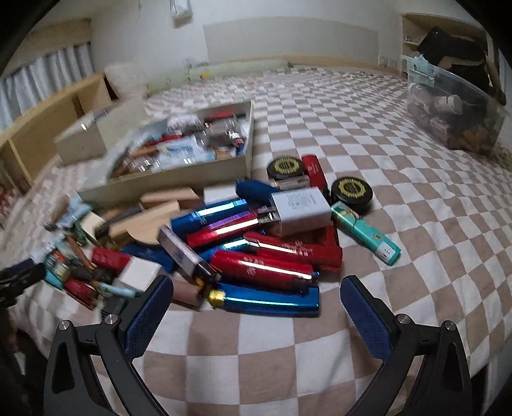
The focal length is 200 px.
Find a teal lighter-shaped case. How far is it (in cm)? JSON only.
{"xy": [365, 234], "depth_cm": 16.1}
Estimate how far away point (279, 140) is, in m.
0.327
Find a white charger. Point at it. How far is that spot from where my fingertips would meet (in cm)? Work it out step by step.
Where the fingertips would meet: pixel (259, 275), depth ≈ 12.9 cm
White charger: pixel (301, 211), depth ≈ 16.1 cm
Ahead = object depth − fingertip depth = 16.1 − 12.9 = 3.2 cm
Right of the fingertips ≈ 3.5 cm
Down from the fingertips ≈ -4.4 cm
Distance = √(ahead² + right² + down²) = √(3.2² + 3.5² + (-4.4)²) = 6.5 cm
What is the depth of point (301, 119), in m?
0.389
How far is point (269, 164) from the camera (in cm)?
24.8
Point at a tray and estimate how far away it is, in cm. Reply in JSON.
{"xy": [166, 182], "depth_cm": 22.9}
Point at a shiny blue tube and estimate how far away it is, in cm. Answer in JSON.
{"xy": [266, 301], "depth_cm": 13.5}
